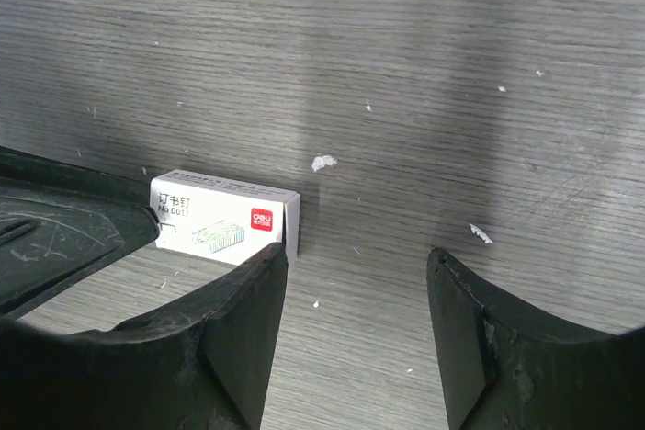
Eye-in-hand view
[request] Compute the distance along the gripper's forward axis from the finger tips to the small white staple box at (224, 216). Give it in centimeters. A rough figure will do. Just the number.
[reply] 1
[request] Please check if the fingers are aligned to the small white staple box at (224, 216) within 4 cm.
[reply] No
